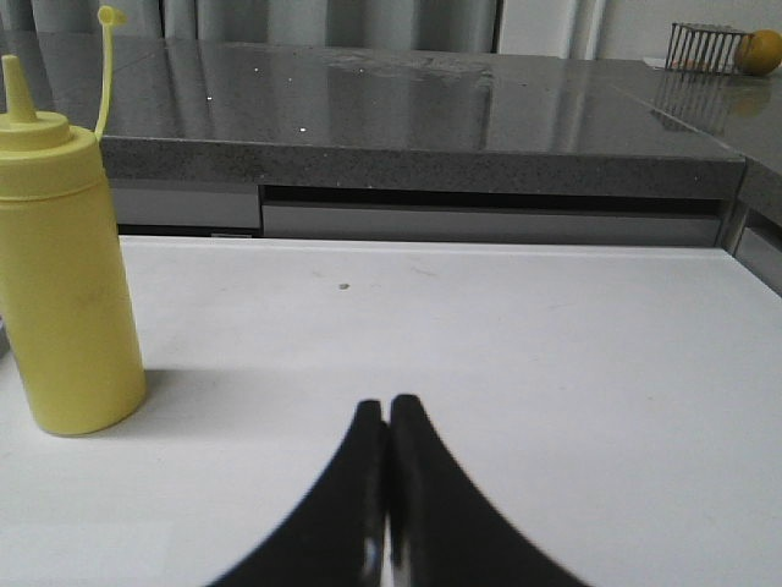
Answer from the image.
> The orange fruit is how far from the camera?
The depth of the orange fruit is 37.9 inches.
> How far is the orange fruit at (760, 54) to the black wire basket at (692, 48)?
The real-world distance between the orange fruit at (760, 54) and the black wire basket at (692, 48) is approximately 4.0 inches.
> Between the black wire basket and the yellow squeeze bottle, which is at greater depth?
Of the black wire basket and the yellow squeeze bottle, the more distant from the viewpoint is the black wire basket.
